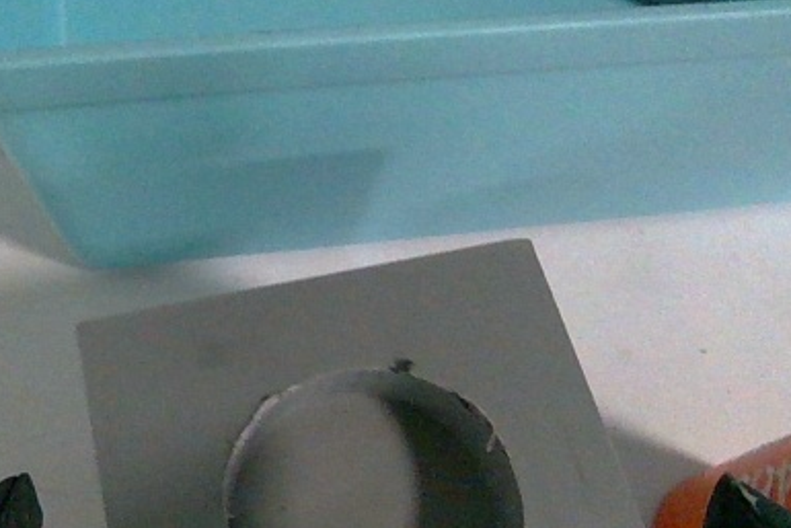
Measured from the fingertips in the gripper frame, the cube at <377, 516> lies 1 cm right, 4 cm down and 3 cm forward.
